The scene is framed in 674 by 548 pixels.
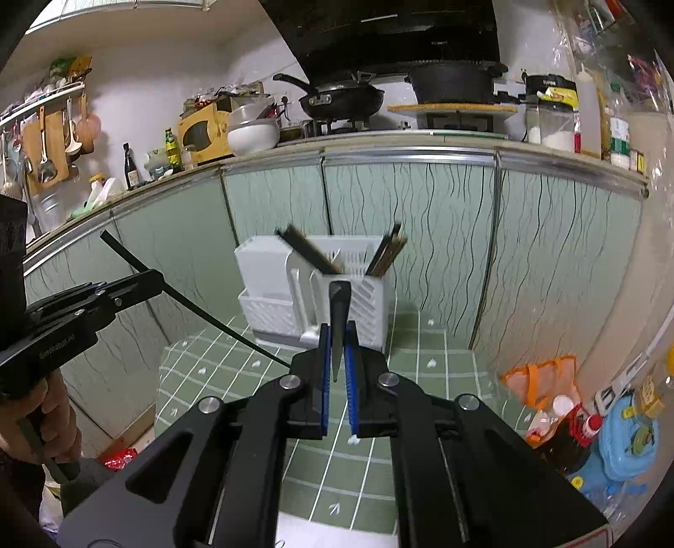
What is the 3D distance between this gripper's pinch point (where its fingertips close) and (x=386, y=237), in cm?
15.7

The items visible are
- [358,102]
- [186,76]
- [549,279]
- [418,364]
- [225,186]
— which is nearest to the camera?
[418,364]

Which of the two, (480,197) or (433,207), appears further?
(433,207)

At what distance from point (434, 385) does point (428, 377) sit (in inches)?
0.71

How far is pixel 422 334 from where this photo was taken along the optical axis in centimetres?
44.0

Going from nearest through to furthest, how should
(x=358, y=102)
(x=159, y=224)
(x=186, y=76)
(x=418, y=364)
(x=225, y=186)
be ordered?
(x=418, y=364) < (x=159, y=224) < (x=358, y=102) < (x=225, y=186) < (x=186, y=76)

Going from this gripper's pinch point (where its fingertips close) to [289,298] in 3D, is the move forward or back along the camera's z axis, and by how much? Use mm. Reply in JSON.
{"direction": "forward", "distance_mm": 265}

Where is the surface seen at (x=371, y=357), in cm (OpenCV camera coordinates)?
(1.4, 3.4, 9.5)

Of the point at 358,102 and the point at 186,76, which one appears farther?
the point at 186,76

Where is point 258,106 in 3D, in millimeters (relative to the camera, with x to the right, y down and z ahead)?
(-264, -564, 742)

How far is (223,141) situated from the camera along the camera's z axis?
1011 mm

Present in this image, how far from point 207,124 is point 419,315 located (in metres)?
1.208

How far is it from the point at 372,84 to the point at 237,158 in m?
0.706

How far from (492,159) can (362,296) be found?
1.382 feet

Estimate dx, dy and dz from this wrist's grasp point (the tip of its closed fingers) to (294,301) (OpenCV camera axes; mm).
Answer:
(-61, 12, 255)

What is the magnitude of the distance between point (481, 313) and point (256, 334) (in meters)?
0.565

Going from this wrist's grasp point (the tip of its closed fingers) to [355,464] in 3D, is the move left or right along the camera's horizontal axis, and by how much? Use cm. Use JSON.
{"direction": "right", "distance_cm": 2.5}

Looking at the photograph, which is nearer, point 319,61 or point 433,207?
point 433,207

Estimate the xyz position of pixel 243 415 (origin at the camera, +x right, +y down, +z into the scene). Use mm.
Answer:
(-26, 42, 62)

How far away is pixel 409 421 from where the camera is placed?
2.38 inches

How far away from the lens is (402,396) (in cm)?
7.1

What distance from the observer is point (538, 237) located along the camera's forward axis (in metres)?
0.452

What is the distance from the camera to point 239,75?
121.2cm

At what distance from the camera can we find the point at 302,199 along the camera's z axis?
0.749 meters

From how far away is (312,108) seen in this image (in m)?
0.788

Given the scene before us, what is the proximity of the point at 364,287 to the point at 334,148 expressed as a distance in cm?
45.5

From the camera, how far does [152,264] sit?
0.691m
